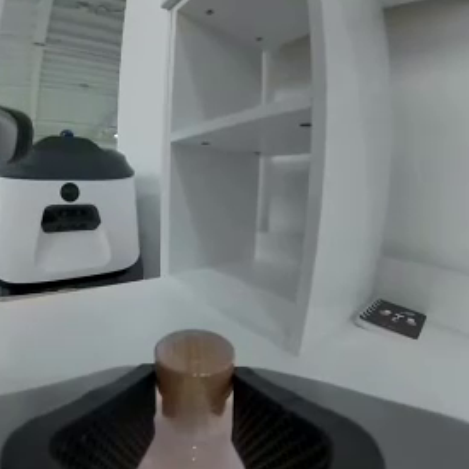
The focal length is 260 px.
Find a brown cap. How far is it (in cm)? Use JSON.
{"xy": [195, 362], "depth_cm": 7.5}
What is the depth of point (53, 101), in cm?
356.8
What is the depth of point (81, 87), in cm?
326.2
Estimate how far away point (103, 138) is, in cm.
558.2
